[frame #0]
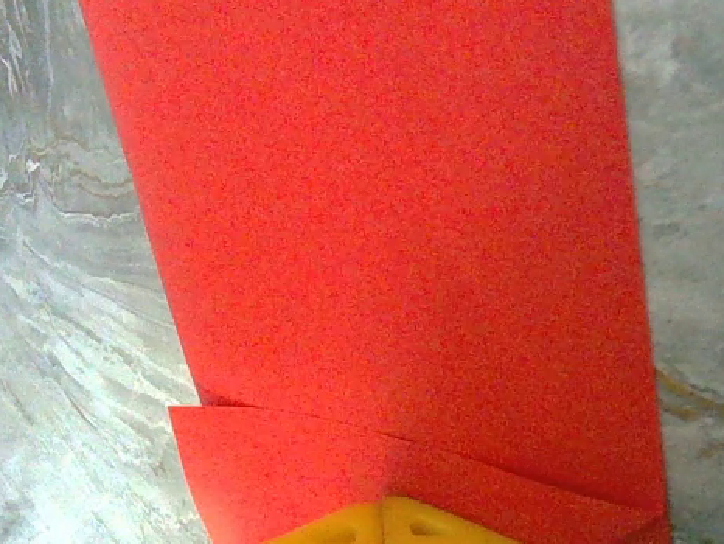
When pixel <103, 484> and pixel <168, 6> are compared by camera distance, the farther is pixel <103, 484>.
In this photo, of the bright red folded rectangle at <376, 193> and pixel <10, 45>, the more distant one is pixel <10, 45>.
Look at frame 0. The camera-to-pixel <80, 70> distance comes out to 13.1 centimeters.
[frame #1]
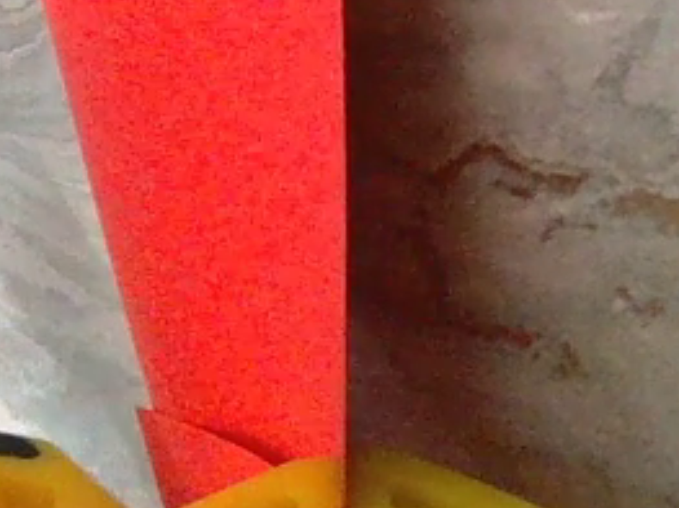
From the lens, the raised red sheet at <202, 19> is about 11.2 centimeters away.
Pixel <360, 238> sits 10.7 centimeters from the camera.
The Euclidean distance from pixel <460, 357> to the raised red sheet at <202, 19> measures 4.7 centimeters.
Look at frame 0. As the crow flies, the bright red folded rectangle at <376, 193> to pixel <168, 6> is 5.0 centimeters.
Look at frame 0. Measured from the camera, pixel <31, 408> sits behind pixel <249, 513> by 14.3 centimeters.
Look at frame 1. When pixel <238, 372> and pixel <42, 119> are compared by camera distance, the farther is pixel <42, 119>.
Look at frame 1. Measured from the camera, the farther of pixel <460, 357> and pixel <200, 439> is pixel <200, 439>.
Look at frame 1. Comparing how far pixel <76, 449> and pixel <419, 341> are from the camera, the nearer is pixel <419, 341>.
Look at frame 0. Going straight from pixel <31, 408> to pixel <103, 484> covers 7.6 centimeters.
